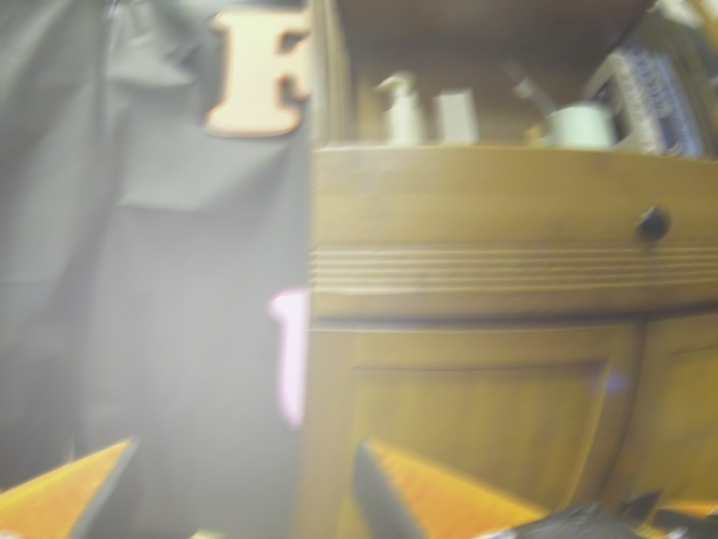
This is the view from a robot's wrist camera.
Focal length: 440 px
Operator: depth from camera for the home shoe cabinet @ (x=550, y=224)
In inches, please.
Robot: 12.4
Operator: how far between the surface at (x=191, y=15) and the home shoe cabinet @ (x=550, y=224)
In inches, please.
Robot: 33.3
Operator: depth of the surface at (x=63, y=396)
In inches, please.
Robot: 20.6
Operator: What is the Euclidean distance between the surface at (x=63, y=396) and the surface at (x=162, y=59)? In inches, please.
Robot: 28.9
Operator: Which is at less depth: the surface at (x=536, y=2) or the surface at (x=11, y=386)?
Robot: surface at (x=11, y=386)
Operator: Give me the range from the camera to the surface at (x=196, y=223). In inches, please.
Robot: 26.7
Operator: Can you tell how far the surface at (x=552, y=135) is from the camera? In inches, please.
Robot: 19.6
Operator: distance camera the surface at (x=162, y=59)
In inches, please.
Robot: 27.2
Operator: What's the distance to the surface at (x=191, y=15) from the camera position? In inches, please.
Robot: 28.2
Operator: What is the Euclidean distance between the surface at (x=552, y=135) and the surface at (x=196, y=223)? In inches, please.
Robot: 22.5
